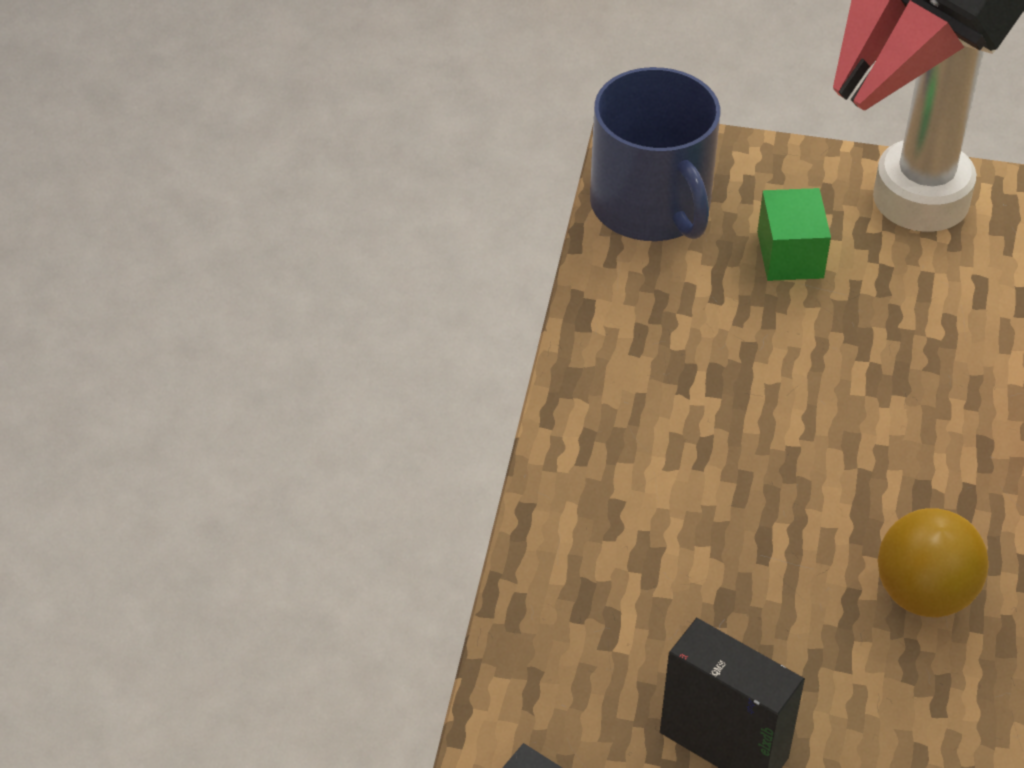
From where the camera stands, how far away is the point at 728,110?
107.74 inches

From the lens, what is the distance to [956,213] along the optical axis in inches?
59.61

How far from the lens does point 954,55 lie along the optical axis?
141.6 centimetres

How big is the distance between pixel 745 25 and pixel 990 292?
143.1cm

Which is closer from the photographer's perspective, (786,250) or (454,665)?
(786,250)

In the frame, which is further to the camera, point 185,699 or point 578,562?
point 185,699

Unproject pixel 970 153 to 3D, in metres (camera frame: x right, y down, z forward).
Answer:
(0.588, -0.296, 2.685)

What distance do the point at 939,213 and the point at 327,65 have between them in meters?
1.430

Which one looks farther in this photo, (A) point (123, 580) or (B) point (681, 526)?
(A) point (123, 580)

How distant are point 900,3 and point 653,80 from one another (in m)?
0.424

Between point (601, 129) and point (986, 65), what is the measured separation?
147.1 cm

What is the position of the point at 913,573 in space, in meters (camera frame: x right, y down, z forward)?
(0.241, 0.114, 1.258)

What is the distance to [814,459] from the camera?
4.536 ft

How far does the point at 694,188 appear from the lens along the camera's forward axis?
1.449m

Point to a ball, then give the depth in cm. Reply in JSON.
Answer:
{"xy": [933, 562], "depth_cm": 125.3}

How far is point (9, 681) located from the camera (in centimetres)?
214.5

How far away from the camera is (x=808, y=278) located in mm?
1492

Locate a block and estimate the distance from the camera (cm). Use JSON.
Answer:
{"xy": [793, 234], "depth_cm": 146.4}

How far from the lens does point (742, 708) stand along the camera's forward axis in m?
1.169
